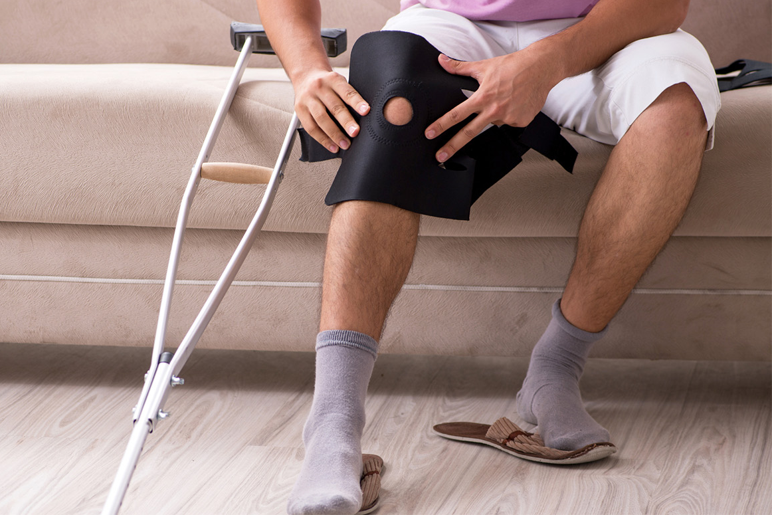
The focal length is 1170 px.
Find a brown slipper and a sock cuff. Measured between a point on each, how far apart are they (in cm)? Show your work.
Brown slipper: at (520, 442), depth ≈ 150.3 cm
Sock cuff: at (347, 340), depth ≈ 136.9 cm
Difference in the image plane ≈ 26.6 cm
Depth difference = 150.3 − 136.9 = 13.4 cm
Straight-line distance = √(difference in the image plane² + depth difference²) = √(26.6² + 13.4²) = 29.8 cm
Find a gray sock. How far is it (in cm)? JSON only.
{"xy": [560, 387], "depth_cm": 153.7}
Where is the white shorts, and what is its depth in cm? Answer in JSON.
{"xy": [585, 91], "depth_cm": 154.8}
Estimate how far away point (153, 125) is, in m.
1.634
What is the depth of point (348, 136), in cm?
141.0
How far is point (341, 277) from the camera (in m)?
1.390
